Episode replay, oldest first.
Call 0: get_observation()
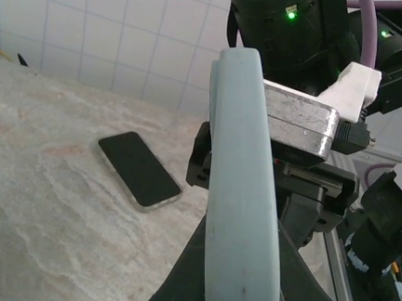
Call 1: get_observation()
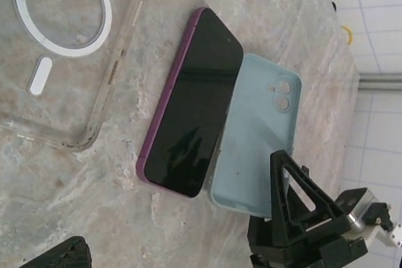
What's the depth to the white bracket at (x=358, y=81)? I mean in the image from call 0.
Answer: 170 millimeters.
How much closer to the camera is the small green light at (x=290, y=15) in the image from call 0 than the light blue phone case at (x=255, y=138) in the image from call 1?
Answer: 110 millimeters.
